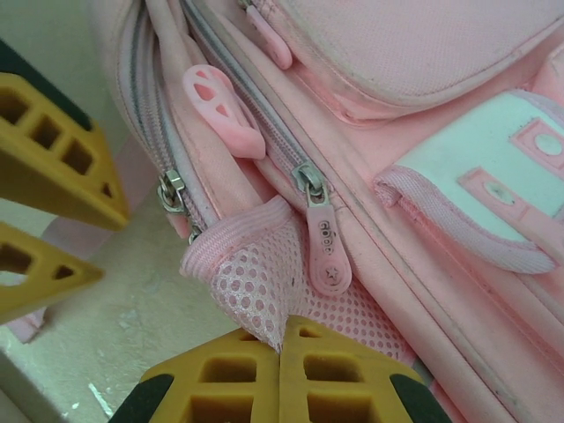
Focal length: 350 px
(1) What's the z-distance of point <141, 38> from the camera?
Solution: About 122 millimetres from the camera.
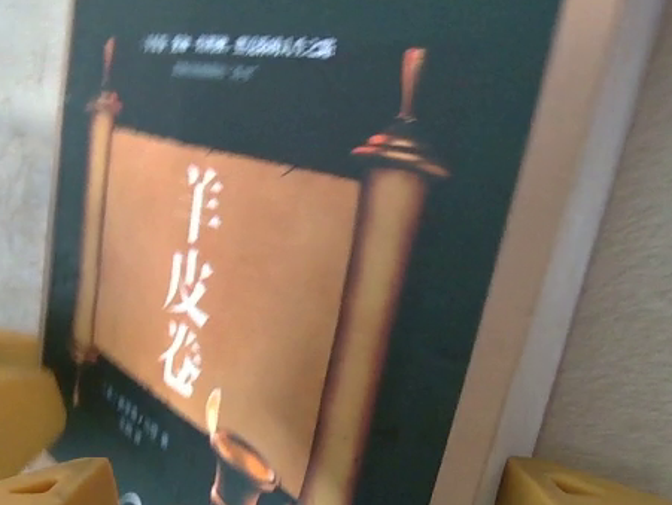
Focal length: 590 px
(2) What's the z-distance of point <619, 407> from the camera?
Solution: About 90 millimetres from the camera.
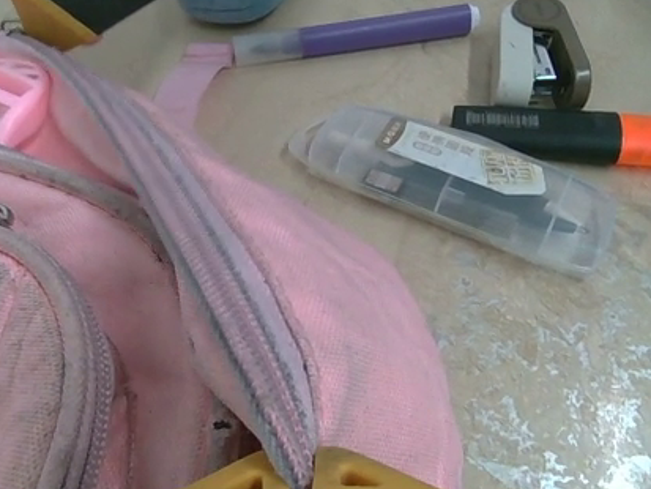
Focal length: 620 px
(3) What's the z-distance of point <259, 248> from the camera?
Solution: About 111 millimetres from the camera.
